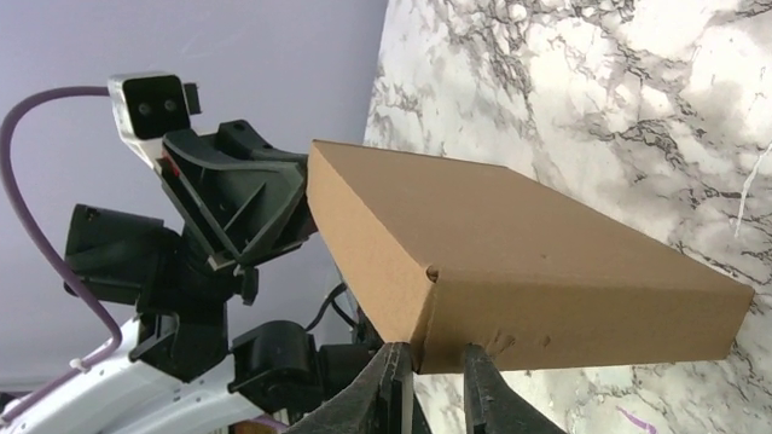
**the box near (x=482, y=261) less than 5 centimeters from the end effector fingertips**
Yes.

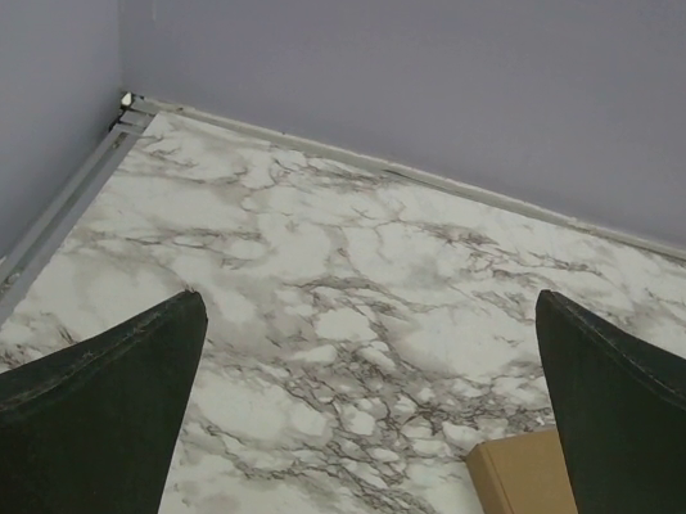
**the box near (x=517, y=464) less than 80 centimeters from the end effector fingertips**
Yes.

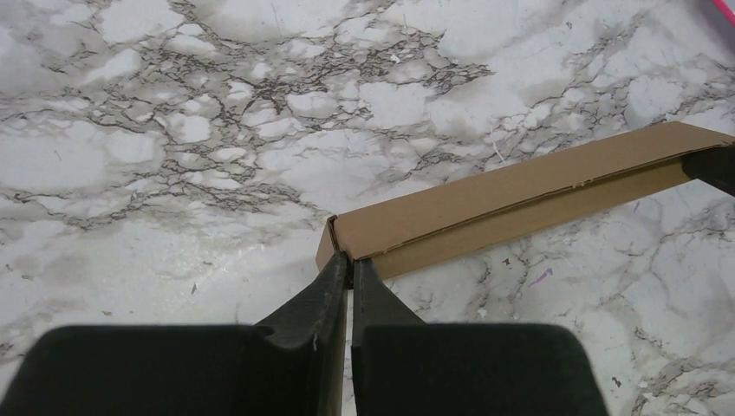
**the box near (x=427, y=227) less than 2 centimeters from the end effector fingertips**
No.

